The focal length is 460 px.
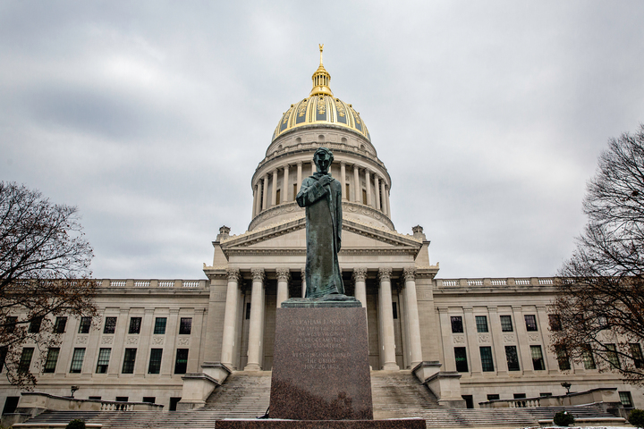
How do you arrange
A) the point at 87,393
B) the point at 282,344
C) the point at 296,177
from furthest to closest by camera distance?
the point at 296,177
the point at 87,393
the point at 282,344

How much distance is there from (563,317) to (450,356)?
60.5 ft

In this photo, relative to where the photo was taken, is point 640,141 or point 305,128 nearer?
point 640,141

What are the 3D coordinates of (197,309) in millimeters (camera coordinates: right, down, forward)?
(-12618, 9633, 46094)

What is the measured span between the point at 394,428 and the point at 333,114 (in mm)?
62403

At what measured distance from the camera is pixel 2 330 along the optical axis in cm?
2425

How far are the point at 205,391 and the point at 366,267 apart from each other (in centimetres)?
1693

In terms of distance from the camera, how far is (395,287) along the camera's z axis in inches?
1687

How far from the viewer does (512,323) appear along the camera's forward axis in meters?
45.7

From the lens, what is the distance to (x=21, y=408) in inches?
1054

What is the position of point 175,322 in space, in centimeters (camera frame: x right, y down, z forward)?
(-1461, 1077, 4553)

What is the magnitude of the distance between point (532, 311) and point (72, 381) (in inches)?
1772

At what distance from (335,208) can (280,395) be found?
14.1 ft

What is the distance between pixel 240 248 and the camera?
129 ft

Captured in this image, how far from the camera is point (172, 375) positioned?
1690 inches

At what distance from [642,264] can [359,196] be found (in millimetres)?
39478

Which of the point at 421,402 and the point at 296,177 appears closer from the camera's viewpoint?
the point at 421,402

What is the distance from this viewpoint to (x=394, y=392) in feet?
92.6

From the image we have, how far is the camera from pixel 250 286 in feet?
139

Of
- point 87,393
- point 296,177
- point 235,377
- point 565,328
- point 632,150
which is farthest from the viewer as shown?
point 296,177

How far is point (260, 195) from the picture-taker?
206 feet

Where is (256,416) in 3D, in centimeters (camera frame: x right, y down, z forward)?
(-347, 1065, 2406)

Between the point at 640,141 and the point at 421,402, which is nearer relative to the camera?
the point at 640,141
